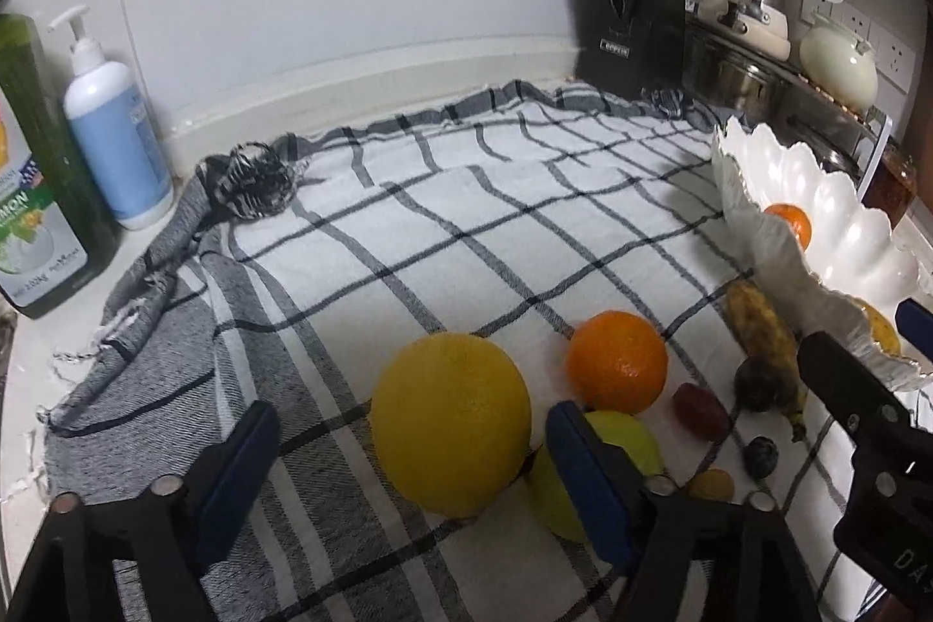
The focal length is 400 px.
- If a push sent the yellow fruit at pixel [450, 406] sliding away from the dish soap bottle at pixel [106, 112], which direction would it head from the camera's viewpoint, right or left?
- right
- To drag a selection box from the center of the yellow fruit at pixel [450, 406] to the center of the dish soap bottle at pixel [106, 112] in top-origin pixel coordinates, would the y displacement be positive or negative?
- negative
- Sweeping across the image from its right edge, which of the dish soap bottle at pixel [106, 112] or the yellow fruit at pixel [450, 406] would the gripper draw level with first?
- the yellow fruit
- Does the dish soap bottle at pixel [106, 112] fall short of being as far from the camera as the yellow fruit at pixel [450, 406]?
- no
